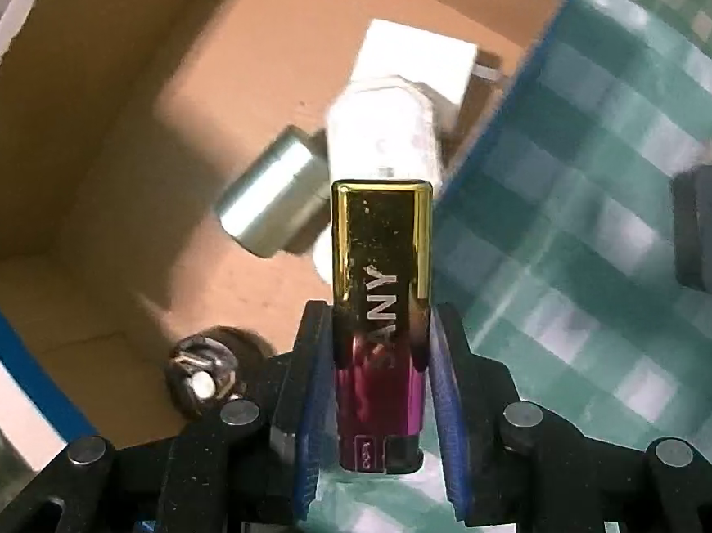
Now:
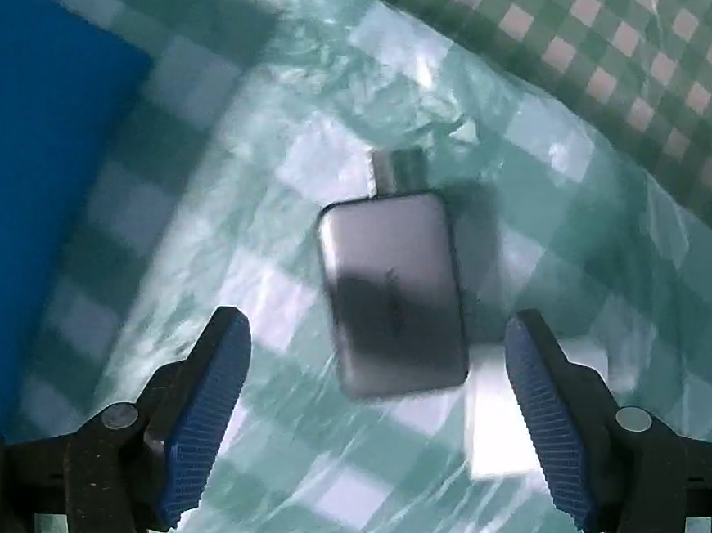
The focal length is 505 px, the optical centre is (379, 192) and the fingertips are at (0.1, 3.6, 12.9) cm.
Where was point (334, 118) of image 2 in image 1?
[671, 117]
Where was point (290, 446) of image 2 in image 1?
[621, 348]
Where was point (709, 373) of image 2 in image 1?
out of view
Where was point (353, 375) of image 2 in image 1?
[706, 271]
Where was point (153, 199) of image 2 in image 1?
[545, 160]
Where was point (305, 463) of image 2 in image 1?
[631, 362]
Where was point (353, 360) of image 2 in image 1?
[707, 261]
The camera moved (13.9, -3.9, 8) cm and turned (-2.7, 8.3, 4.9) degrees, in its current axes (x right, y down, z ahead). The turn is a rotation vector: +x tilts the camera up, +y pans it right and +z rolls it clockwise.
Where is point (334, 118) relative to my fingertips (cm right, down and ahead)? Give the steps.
Match in image 1: (671, 117)
Lens distortion: too large to triangulate
Estimated depth ≈ 18.3 cm
Right of the camera = (x - centre x) × depth / focal length = (334 - 379) × 18.3 / 505 = -1.6 cm
Down from the camera = (y - centre y) × depth / focal length = (118 - 192) × 18.3 / 505 = -2.7 cm
From the fingertips = (right, down, depth) - fingertips = (-1.6, -2.7, 18.3) - (0.1, 3.6, 12.9) = (-1.7, -6.3, 5.4) cm
Between the fingers? no
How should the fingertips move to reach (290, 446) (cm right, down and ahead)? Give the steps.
Match in image 1: (621, 348)
Lens distortion: too large to triangulate
Estimated depth ≈ 18.5 cm
Right of the camera ≈ -3.6 cm
Down from the camera ≈ 10.4 cm
From the fingertips = (right, down, depth) - fingertips = (-3.6, 10.4, 18.5) - (0.1, 3.6, 12.9) = (-3.7, 6.8, 5.6) cm
Between the fingers? no
